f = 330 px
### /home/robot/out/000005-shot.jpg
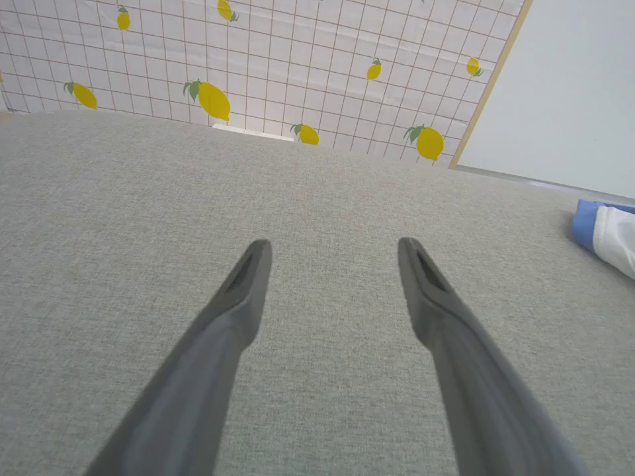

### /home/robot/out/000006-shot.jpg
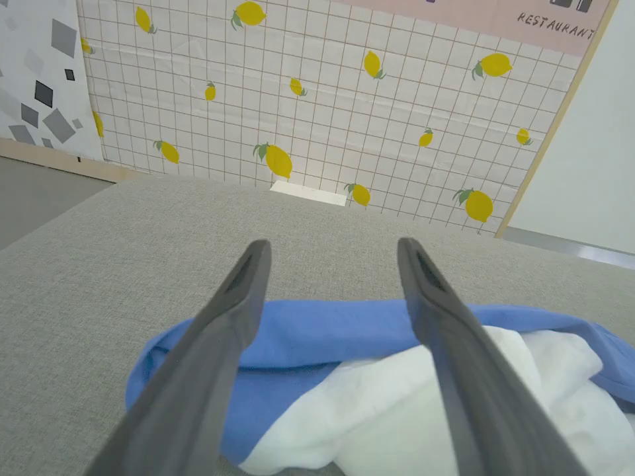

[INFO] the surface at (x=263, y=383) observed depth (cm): 17.2
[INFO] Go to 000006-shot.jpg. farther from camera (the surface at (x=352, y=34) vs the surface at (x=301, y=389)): surface at (x=352, y=34)
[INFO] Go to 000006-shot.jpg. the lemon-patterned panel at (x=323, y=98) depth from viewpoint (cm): 81.3
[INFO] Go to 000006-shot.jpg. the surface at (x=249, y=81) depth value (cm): 81.9
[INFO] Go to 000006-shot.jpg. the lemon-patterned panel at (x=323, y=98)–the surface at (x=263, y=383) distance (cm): 77.6
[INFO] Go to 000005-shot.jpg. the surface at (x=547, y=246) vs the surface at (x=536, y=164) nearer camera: surface at (x=547, y=246)
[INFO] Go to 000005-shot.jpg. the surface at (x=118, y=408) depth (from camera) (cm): 14.1
